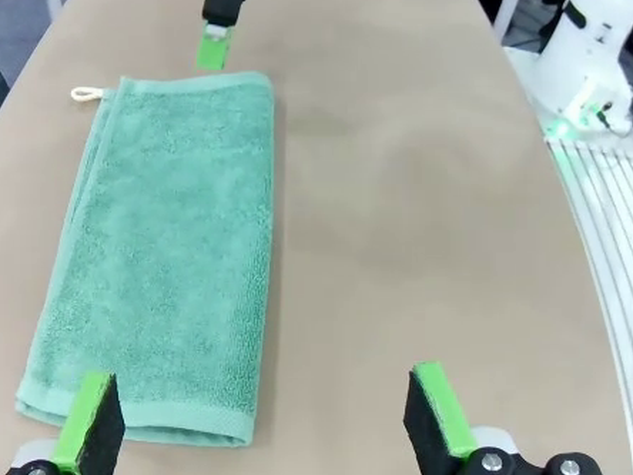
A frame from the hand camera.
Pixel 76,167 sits 0.43 m from the camera.
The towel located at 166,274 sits 0.38 m from the camera.
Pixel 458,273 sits 0.42 m from the camera.
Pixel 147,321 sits 0.36 m from the camera.
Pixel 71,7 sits 0.59 m from the camera.
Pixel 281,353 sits 0.36 m from the camera.
